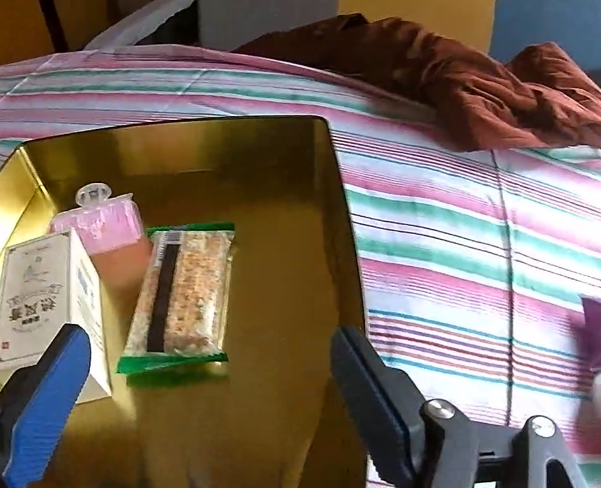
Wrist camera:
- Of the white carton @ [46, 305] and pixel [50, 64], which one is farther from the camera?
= pixel [50, 64]
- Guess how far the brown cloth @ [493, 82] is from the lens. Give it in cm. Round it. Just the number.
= 35
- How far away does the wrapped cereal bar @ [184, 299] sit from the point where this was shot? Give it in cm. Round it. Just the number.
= 22
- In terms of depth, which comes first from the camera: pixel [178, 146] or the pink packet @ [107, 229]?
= pink packet @ [107, 229]
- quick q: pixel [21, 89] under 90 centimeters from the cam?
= yep
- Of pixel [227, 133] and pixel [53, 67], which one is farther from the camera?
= pixel [53, 67]
